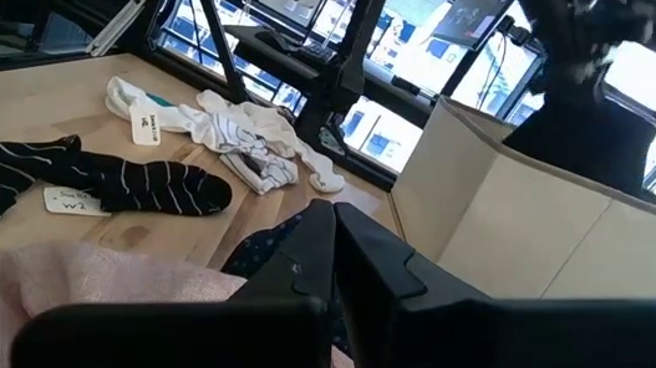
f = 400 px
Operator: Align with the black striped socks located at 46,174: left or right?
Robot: Left
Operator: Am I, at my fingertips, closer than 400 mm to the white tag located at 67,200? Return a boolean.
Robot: True
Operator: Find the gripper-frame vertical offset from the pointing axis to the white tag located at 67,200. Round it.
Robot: Down by 10 cm
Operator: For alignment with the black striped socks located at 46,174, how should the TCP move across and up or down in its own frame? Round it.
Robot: Left by 23 cm, then down by 8 cm
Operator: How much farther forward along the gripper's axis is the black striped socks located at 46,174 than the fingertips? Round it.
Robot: 21 cm
